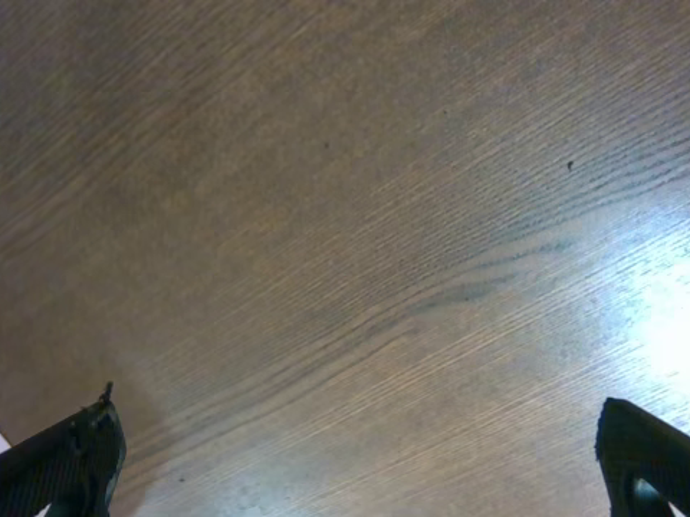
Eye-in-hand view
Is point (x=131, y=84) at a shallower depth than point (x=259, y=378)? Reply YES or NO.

YES

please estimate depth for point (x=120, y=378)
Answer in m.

0.301

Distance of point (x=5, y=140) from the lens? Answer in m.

0.261

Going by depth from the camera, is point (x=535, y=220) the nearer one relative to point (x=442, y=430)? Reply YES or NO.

YES

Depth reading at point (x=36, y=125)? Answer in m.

0.257

